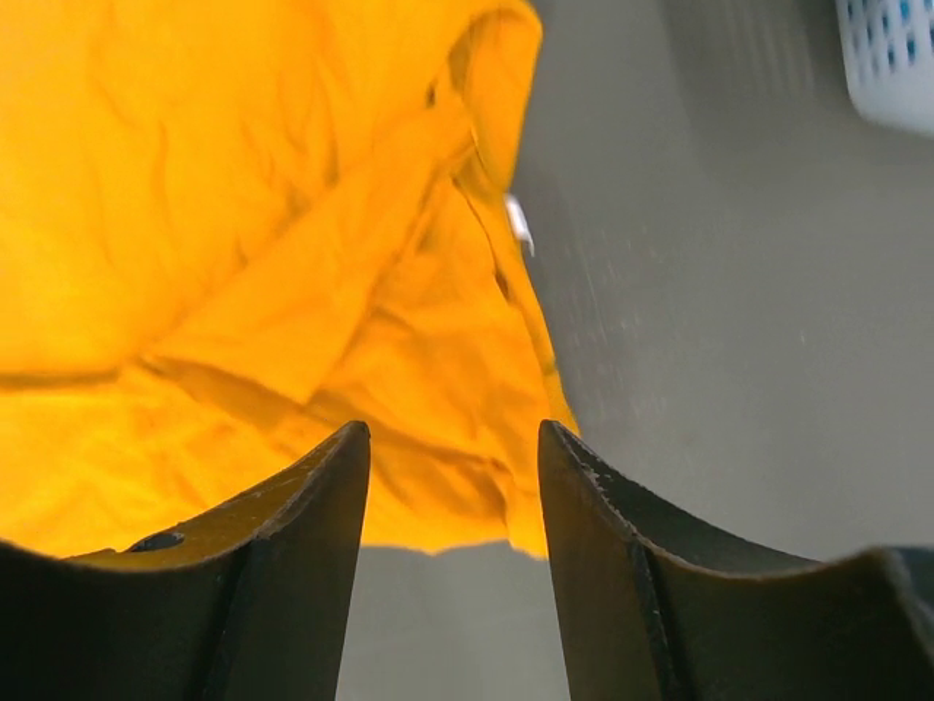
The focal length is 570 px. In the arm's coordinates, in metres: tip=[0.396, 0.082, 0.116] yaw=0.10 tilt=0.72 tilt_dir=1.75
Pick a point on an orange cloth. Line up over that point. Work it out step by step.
Orange cloth: at (260, 249)
Where the gripper would land: (468, 376)
Gap right in the image ≈ -0.088 m
Gap up in the image ≈ 0.049 m
Image right, in the arm's axes = (cos(yaw), sin(yaw)) = (cos(0.10), sin(0.10)) = (0.995, 0.100)
Image up, in the arm's axes = (-sin(yaw), cos(yaw)) = (-0.100, 0.995)
Move = gap right · image right + gap up · image up = -0.088 · (0.995, 0.100) + 0.049 · (-0.100, 0.995) = (-0.092, 0.040) m
New position = tip + move = (0.396, 0.082) + (-0.092, 0.040) = (0.304, 0.122) m
Length of the move = √((-0.092)² + 0.040²) = 0.100 m
Lined up already (within 0.02 m)? 0.100 ≥ 0.02, so no
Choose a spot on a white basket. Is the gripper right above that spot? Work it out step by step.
White basket: at (886, 32)
Where the gripper would land: (468, 376)
Gap right in the image ≈ 0.126 m
Gap up in the image ≈ 0.114 m
Image right, in the arm's axes = (cos(yaw), sin(yaw)) = (cos(0.10), sin(0.10)) = (0.995, 0.100)
Image up, in the arm's axes = (-sin(yaw), cos(yaw)) = (-0.100, 0.995)
Move = gap right · image right + gap up · image up = 0.126 · (0.995, 0.100) + 0.114 · (-0.100, 0.995) = (0.114, 0.126) m
New position = tip + move = (0.396, 0.082) + (0.114, 0.126) = (0.510, 0.208) m
Length of the move = √(0.114² + 0.126²) = 0.170 m
Lined up (within 0.02 m)? 0.170 ≥ 0.02, so no
